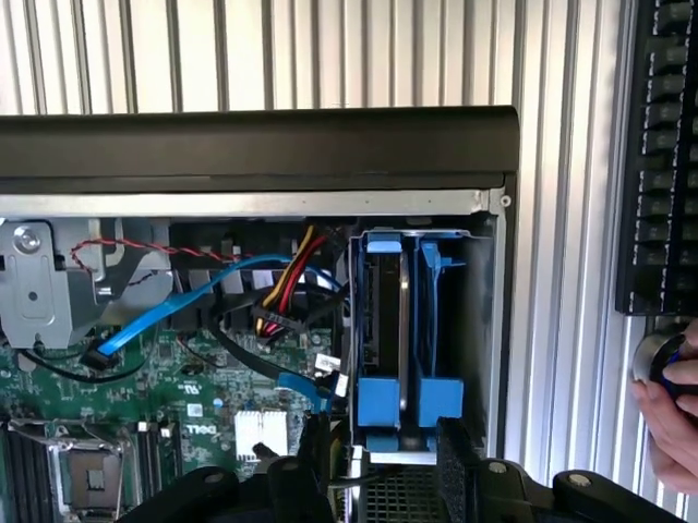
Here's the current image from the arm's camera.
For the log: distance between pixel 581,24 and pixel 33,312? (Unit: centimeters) 46 centimeters
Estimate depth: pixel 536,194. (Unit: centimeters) 36 centimeters
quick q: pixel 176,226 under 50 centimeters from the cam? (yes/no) yes
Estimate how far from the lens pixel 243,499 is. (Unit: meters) 0.09 meters
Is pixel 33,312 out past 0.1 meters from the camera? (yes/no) yes
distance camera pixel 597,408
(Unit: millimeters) 382 millimeters
